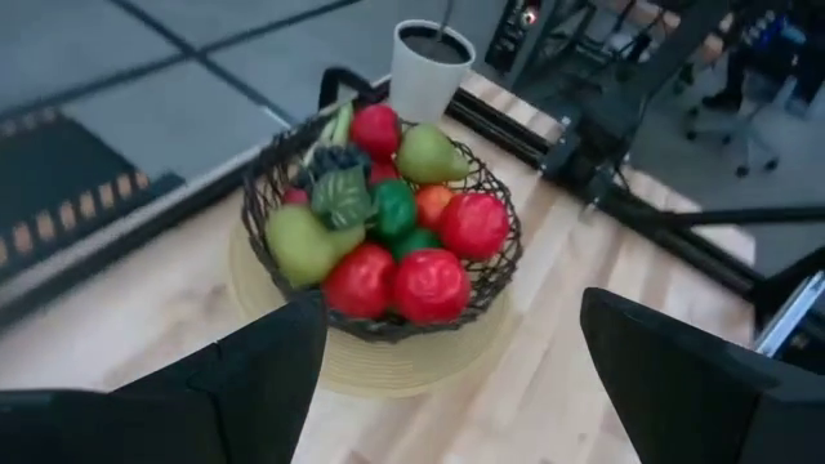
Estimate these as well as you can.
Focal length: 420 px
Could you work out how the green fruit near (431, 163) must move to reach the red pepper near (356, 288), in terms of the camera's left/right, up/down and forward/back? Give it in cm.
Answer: Left by 7.8 cm / down by 14.2 cm / back by 8.8 cm.
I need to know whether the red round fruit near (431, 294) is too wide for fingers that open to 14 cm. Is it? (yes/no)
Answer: No.
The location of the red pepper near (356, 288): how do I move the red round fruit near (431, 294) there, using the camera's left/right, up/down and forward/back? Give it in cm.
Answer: Left by 7.5 cm / up by 0.5 cm / forward by 0.8 cm.
